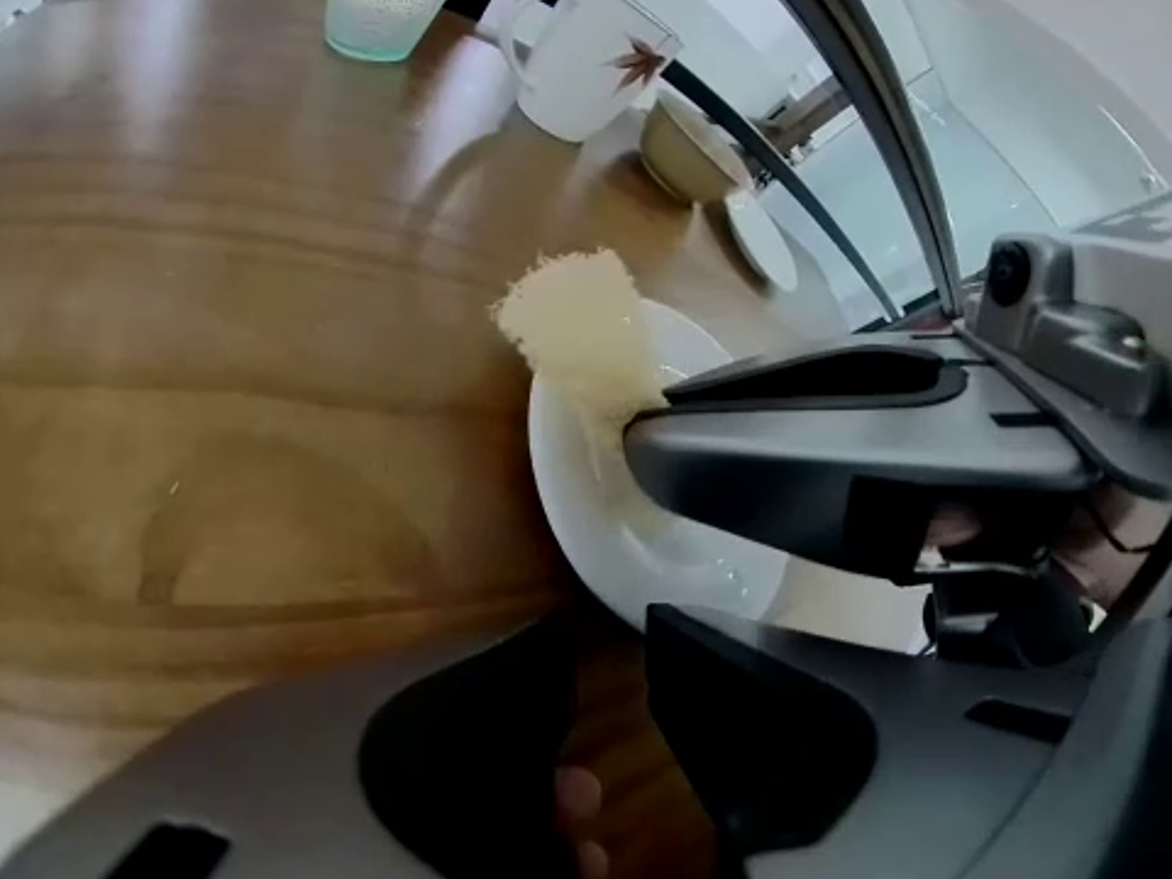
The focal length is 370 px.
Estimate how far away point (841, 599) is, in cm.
22.5
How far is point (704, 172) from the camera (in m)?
0.23
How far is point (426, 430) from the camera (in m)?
0.10
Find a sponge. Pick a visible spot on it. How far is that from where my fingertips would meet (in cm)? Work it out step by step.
Where the fingertips would meet: at (632, 610), depth ≈ 11.0 cm
Sponge: at (579, 328), depth ≈ 9.4 cm
Forward = object depth − fingertip depth = 9.4 − 11.0 = -1.6 cm
Right of the fingertips ≈ -1.5 cm
Down from the fingertips ≈ -8.3 cm
Straight-line distance = √(forward² + right² + down²) = √((-1.6)² + (-1.5)² + (-8.3)²) = 8.6 cm
